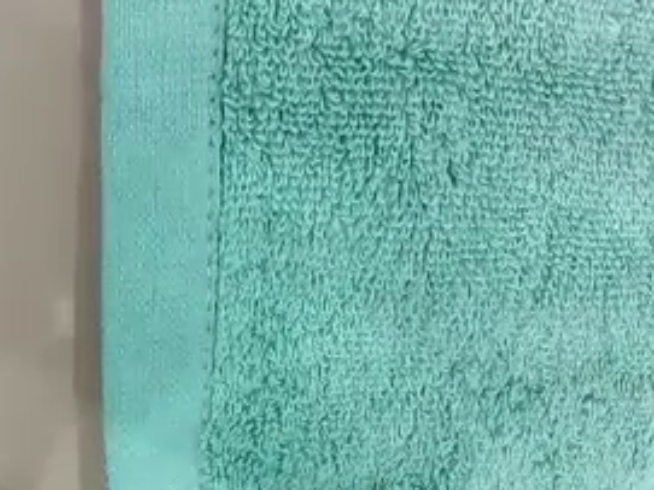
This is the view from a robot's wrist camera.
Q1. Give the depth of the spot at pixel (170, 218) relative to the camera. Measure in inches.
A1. 5.1 in

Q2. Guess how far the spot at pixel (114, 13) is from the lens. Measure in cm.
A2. 11.8 cm

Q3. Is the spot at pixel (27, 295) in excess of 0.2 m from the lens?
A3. no

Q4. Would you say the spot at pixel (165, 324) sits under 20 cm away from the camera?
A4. yes

